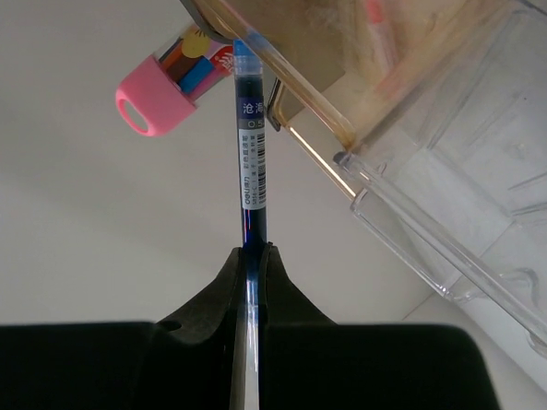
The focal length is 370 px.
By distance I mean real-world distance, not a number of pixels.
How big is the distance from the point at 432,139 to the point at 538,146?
84 mm

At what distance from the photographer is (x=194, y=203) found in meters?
0.473

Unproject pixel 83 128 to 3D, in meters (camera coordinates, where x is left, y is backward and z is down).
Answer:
(0.190, -0.361, -0.077)

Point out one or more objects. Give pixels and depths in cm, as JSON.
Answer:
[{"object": "dark blue pen", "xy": [252, 130], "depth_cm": 11.6}, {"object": "pink cap", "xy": [154, 102], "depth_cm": 21.8}]

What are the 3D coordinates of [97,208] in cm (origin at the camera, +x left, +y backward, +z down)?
(20.3, -41.7, 0.4)

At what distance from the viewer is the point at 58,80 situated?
0.328 metres

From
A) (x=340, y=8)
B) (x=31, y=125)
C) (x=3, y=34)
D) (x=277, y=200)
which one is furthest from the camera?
(x=277, y=200)

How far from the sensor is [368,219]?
0.242m

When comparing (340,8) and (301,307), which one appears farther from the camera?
(340,8)

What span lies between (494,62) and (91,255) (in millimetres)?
458

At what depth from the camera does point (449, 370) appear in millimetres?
30

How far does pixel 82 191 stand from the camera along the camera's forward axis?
1.303ft

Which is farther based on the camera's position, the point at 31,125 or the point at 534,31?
the point at 31,125

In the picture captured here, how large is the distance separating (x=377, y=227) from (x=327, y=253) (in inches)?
17.40

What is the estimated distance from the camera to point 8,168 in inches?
13.81

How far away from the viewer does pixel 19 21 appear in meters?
0.293

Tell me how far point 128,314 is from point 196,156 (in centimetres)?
27.2

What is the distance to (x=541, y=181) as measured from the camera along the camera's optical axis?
0.528 feet
